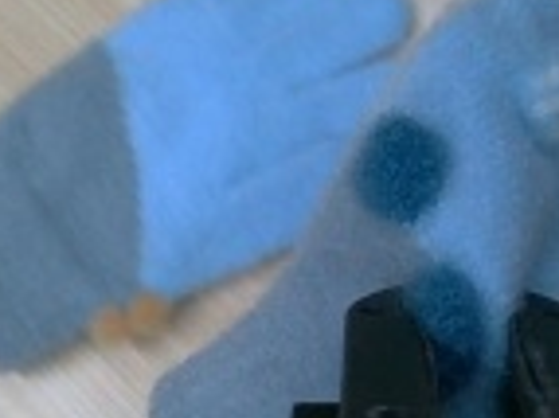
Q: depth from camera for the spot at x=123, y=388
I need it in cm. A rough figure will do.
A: The spot at x=123, y=388 sits about 21 centimetres away.
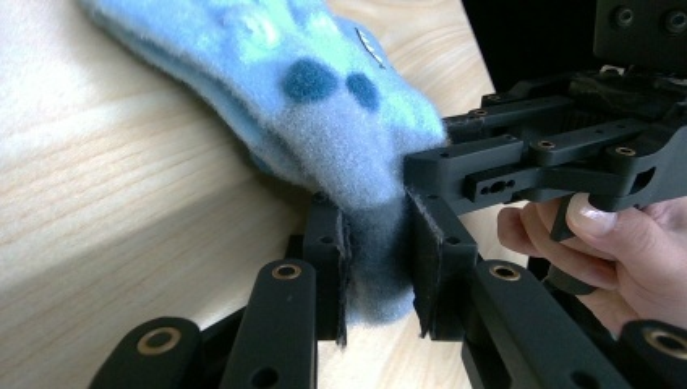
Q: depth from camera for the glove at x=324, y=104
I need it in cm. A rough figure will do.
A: The glove at x=324, y=104 sits about 9 centimetres away.
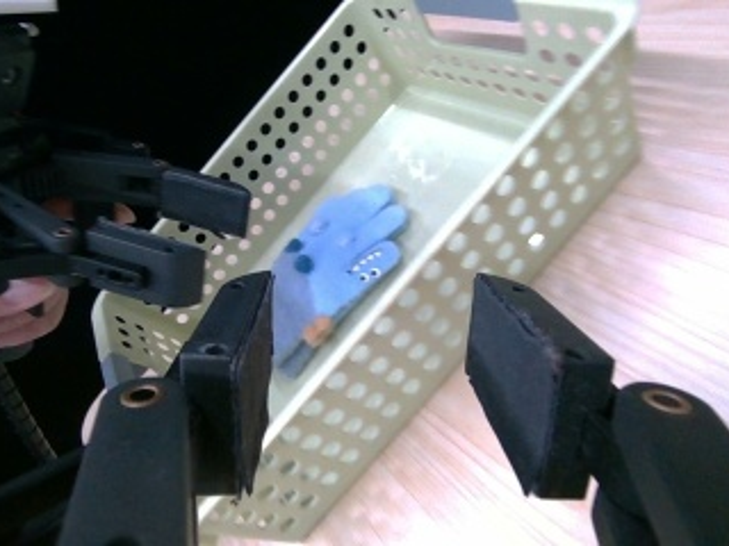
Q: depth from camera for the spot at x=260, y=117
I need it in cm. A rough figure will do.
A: The spot at x=260, y=117 sits about 34 centimetres away.
